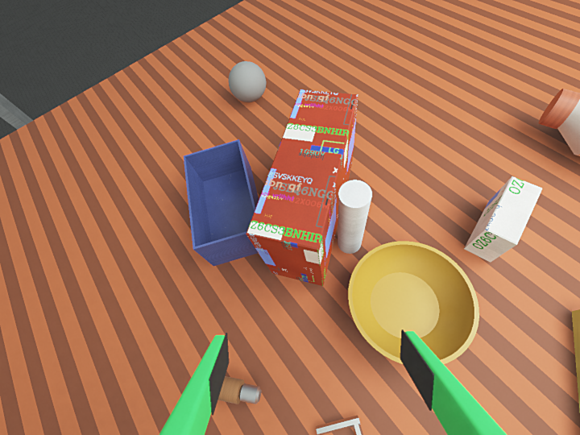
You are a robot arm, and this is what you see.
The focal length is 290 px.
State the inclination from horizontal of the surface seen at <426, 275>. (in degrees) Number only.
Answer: 44
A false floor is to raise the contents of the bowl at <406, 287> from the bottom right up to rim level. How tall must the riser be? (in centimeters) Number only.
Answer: 2.2
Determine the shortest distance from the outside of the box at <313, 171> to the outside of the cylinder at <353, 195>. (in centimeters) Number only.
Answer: 0.3
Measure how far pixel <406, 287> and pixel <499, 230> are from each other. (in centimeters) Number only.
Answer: 7.4
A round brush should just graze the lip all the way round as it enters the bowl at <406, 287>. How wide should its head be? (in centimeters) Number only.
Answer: 7.8
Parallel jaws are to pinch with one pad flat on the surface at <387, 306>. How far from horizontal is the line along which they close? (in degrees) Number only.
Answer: 90
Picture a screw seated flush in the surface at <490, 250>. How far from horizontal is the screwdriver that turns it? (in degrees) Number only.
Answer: 0
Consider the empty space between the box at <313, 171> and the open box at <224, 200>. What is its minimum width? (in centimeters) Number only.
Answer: 0.8
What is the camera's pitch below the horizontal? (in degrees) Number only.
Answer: 62
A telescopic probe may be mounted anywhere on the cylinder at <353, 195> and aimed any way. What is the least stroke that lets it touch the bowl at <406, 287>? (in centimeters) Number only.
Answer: 1.3
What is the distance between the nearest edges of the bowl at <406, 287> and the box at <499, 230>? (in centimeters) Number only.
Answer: 2.9
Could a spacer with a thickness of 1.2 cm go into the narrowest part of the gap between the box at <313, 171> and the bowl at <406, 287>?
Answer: yes
